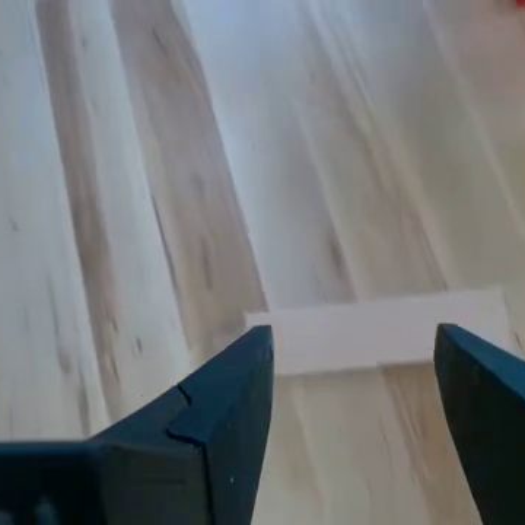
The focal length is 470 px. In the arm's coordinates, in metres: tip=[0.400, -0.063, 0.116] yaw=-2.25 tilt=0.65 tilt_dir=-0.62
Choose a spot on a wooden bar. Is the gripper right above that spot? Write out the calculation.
Wooden bar: pixel (376, 331)
Spot straight below the gripper: (347, 376)
Gap right in the image ≈ 0.015 m
Gap up in the image ≈ 0.021 m
Image right, in the arm's axes = (cos(yaw), sin(yaw)) = (cos(-2.25), sin(-2.25)) = (-0.628, -0.778)
Image up, in the arm's axes = (-sin(yaw), cos(yaw)) = (0.778, -0.628)
Move = gap right × image right + gap up × image up = 0.015 × (-0.628, -0.778) + 0.021 × (0.778, -0.628) = (0.007, -0.025) m
Target = tip + move = (0.400, -0.063) + (0.007, -0.025) = (0.407, -0.088) m
Length of the move = √(0.007² + (-0.025)²) = 0.026 m
Lined up (within 0.02 m)? 0.026 ≥ 0.02, so no
